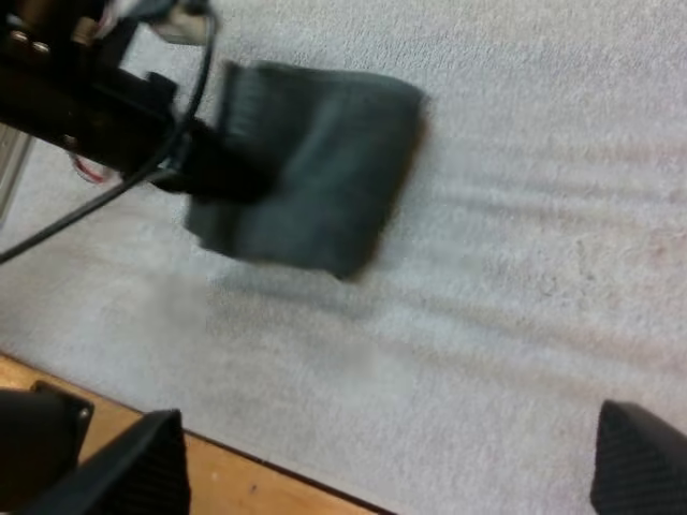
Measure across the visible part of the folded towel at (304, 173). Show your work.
Real size: about 15.4 cm
Endpoints: (280, 262), (332, 70)
Size in the image = sqrt((332 - 280)^2 + (262 - 70)^2) = 199 px
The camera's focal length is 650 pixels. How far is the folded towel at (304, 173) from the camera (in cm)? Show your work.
Distance = focal length * real size / size in the image = 650 * 15.4 / 199 = 50.3 cm
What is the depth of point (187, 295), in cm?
52.5
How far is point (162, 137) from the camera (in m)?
0.408
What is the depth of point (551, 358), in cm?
38.6
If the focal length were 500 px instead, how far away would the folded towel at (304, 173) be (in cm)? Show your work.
Distance = focal length * real size / size in the image = 500 * 15.4 / 199 = 38.7 cm
